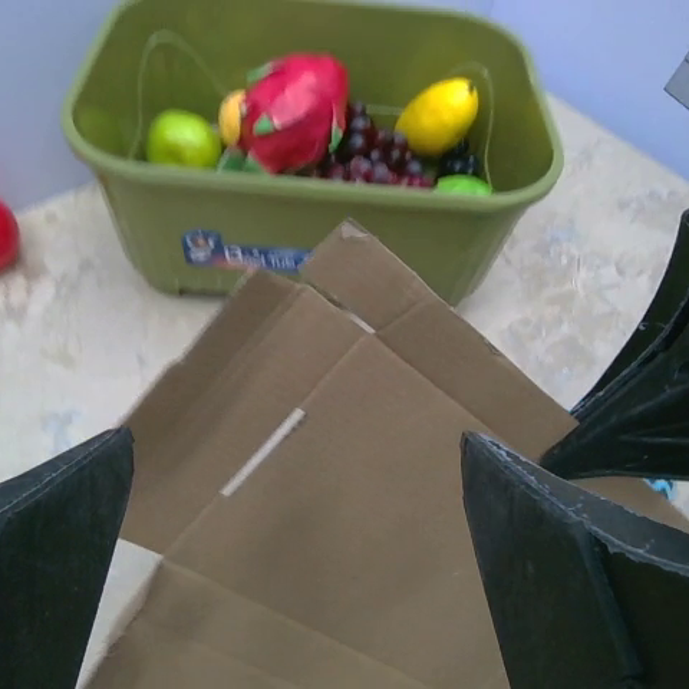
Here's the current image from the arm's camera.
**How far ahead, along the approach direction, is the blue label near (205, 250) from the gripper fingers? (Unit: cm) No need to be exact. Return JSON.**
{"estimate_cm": 28}

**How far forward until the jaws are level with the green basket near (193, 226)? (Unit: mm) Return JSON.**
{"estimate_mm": 276}

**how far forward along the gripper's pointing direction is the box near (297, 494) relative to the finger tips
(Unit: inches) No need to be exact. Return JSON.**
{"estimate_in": 1}

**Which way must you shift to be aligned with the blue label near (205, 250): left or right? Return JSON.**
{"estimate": "left"}

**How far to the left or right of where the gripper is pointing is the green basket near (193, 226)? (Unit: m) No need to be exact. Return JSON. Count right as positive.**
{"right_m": -0.09}

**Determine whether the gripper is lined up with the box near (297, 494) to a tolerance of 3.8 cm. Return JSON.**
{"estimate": false}

